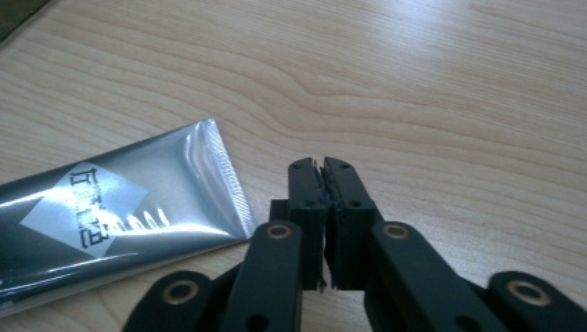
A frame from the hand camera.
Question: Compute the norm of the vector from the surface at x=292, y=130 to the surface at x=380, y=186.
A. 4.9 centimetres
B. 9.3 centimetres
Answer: A.

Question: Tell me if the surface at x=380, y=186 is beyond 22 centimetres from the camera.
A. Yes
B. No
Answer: B.

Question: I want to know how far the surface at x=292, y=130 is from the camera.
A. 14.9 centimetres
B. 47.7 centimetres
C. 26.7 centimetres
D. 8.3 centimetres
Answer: A.

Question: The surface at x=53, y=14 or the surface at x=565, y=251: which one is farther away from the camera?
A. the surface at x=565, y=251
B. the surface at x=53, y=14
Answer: B.

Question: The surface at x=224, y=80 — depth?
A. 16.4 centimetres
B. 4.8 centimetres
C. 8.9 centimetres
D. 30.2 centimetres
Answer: A.

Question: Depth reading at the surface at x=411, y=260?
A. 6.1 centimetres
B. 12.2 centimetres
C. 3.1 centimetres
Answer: A.

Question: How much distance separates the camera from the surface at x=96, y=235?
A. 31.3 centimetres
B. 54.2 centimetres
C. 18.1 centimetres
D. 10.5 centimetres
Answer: D.

